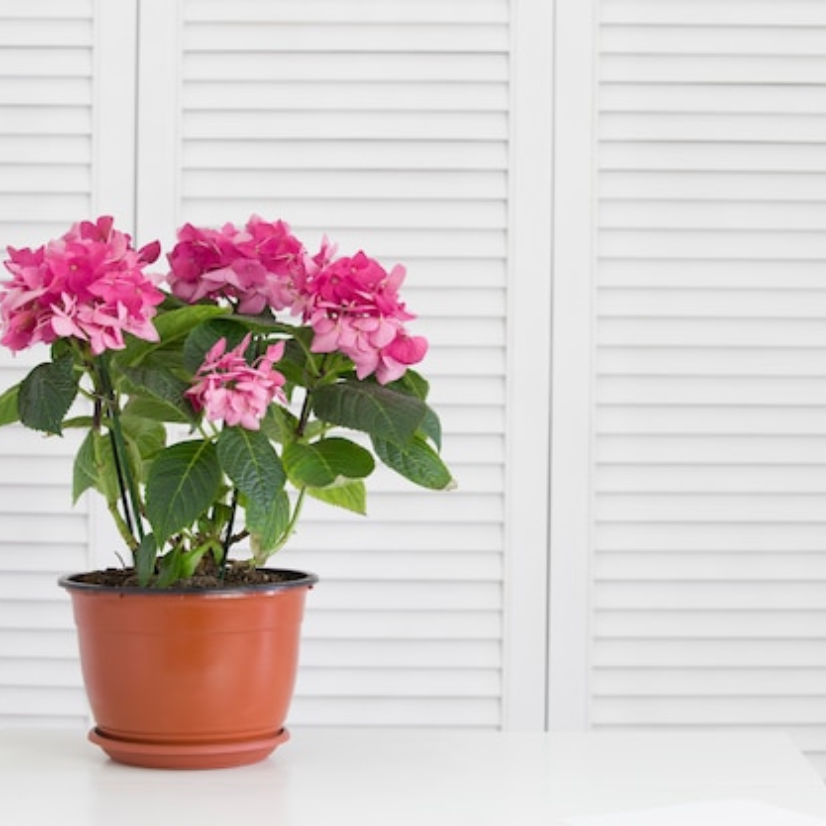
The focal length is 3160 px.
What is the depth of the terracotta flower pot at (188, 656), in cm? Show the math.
Edge pixels: (60, 582), (316, 582)
True size ≈ 17.8 cm
Apparent size = 316 - 60 = 256 px
Depth = focal length × true size / apparent size = 3160 × 17.8 / 256 = 219.7 cm
